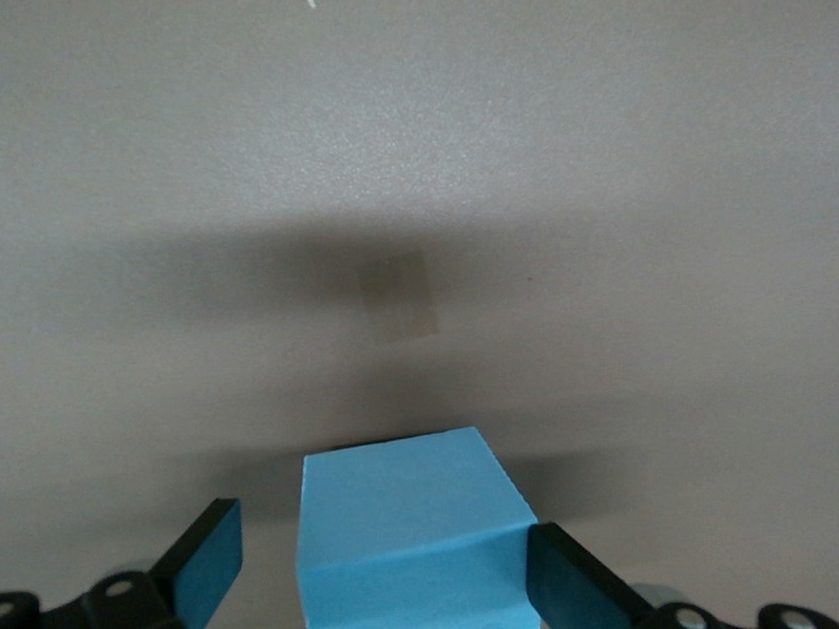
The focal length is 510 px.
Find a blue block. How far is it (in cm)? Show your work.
Position in the image: (412, 540)
Endpoints: (299, 528), (527, 528)
Apparent size = 527 − 299 = 228 px
Real size ≈ 6.1 cm
Depth = focal length × real size ÷ apparent size = 510 × 6.1 ÷ 228 = 13.6 cm
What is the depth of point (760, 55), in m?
0.161
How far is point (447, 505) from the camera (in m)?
0.142
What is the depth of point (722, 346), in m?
0.181
